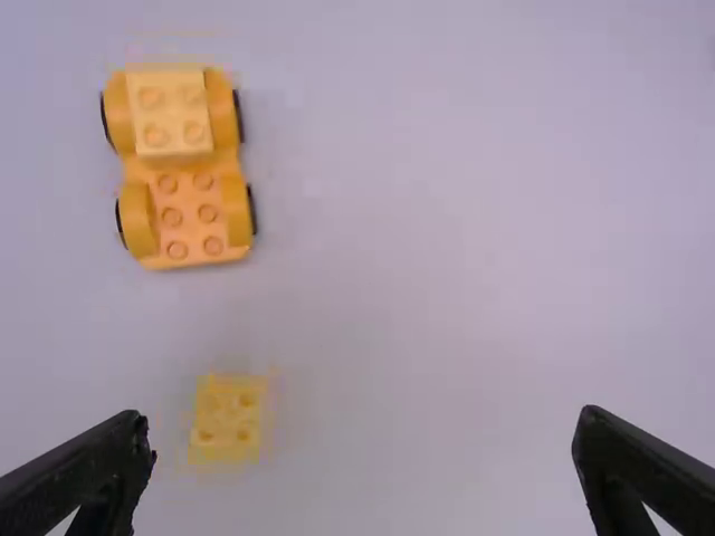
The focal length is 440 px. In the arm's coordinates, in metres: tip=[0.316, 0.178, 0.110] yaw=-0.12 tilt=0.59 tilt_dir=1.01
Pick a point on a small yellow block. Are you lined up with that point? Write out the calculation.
Small yellow block: pixel (229, 423)
Where the gripper would land: (289, 358)
Offset right in the image ≈ -0.030 m
Offset up in the image ≈ -0.028 m
Image right, in the arm's axes = (cos(yaw), sin(yaw)) = (cos(-0.12), sin(-0.12)) = (0.993, -0.120)
Image up, in the arm's axes = (-sin(yaw), cos(yaw)) = (0.120, 0.993)
Move = offset right · image right + offset up · image up = -0.030 · (0.993, -0.120) + (-0.028) · (0.120, 0.993) = (-0.033, -0.024) m
Goal = tip + move = (0.316, 0.178) + (-0.033, -0.024) = (0.283, 0.154) m
Distance to move = √((-0.033)² + (-0.024)²) = 0.041 m
Lined up (within 0.02 m)? 0.041 ≥ 0.02, so no
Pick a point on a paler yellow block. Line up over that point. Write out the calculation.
Paler yellow block: pixel (172, 117)
Where the gripper would land: (289, 358)
Offset right in the image ≈ -0.055 m
Offset up in the image ≈ 0.110 m
Image right, in the arm's axes = (cos(yaw), sin(yaw)) = (cos(-0.12), sin(-0.12)) = (0.993, -0.120)
Image up, in the arm's axes = (-sin(yaw), cos(yaw)) = (0.120, 0.993)
Move = offset right · image right + offset up · image up = -0.055 · (0.993, -0.120) + 0.110 · (0.120, 0.993) = (-0.041, 0.116) m
Goal = tip + move = (0.316, 0.178) + (-0.041, 0.116) = (0.275, 0.294) m
Distance to move = √((-0.041)² + 0.116²) = 0.123 m
Lined up to begin with (within 0.02 m)? 0.123 ≥ 0.02, so no
